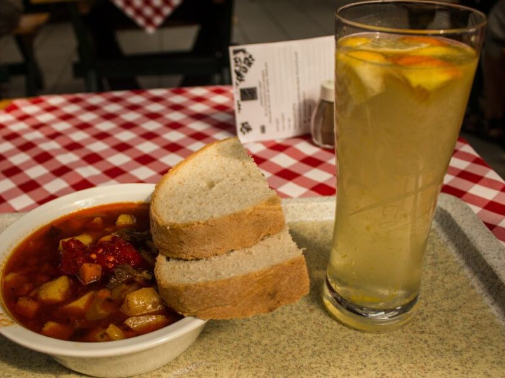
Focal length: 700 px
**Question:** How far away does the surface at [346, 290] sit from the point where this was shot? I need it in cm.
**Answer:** Roughly 49.0 cm from the viewpoint.

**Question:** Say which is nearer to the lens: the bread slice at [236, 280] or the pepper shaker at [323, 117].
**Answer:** The closer one is the bread slice.

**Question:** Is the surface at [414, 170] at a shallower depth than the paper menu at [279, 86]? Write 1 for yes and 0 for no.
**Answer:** 1

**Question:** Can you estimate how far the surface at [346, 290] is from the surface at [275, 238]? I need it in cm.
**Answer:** Approximately 6.2 cm.

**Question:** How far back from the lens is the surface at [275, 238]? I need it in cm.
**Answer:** It's about 48.6 cm away.

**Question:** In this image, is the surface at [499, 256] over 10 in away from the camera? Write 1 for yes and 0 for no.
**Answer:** 1

